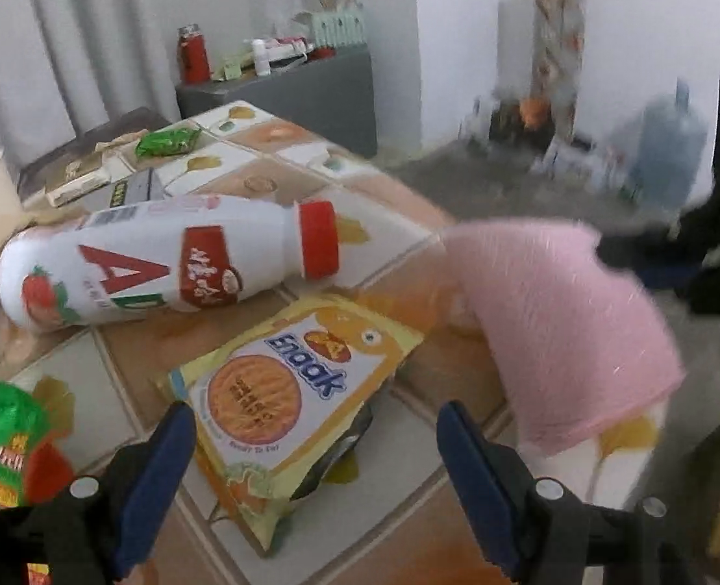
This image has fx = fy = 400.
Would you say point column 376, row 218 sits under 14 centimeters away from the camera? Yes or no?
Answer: No
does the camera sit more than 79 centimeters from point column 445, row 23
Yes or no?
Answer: Yes
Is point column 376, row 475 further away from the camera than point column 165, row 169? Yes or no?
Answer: No
